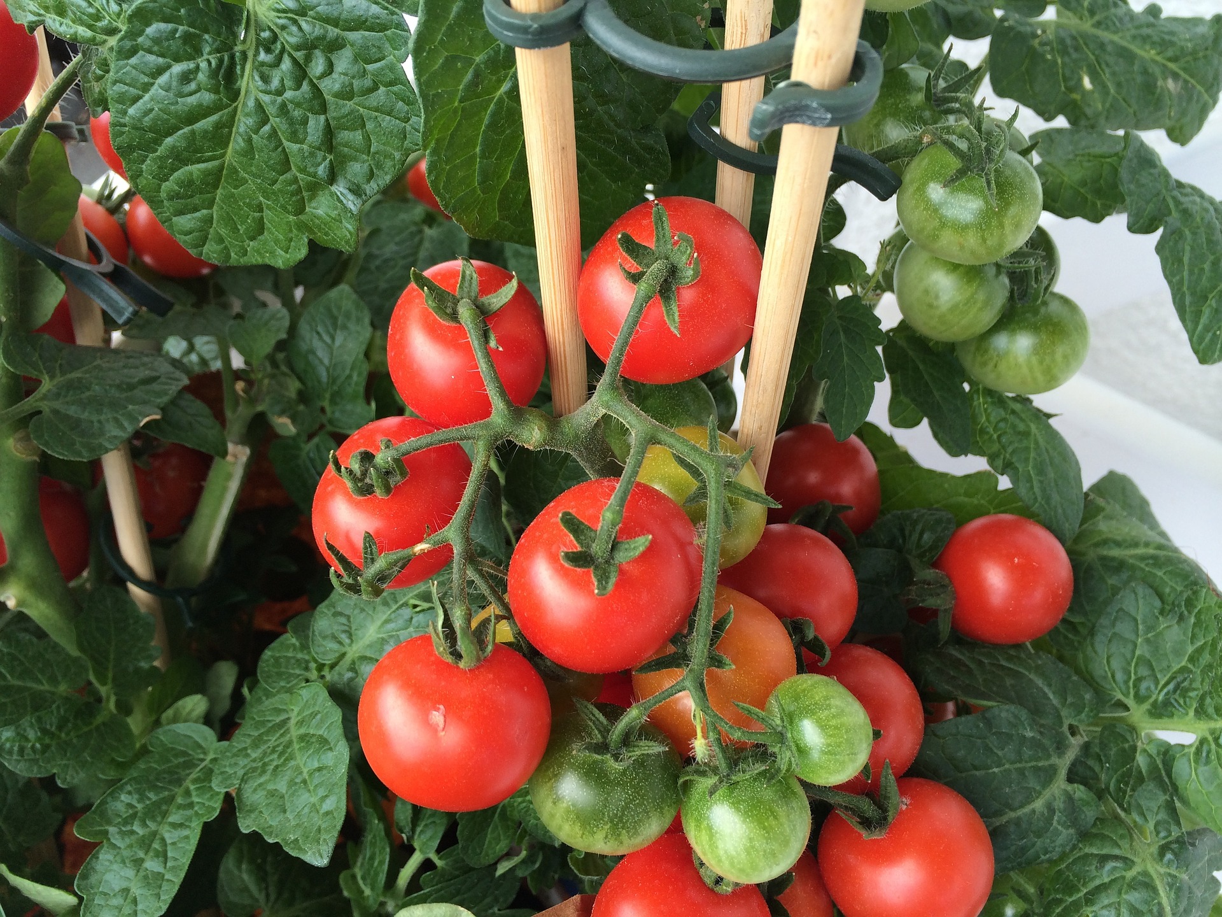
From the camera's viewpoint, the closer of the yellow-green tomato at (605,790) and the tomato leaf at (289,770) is the yellow-green tomato.
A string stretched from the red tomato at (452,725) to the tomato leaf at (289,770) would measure 7.8 centimetres.
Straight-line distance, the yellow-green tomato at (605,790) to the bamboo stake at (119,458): 17.7 centimetres.
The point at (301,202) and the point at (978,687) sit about 19.6 centimetres from each other.
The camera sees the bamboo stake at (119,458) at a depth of 35.2 centimetres.
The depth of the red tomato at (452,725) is 24.5 centimetres.
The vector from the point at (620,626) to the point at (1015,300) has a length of 15.1 centimetres.
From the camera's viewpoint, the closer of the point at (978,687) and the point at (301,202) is the point at (301,202).
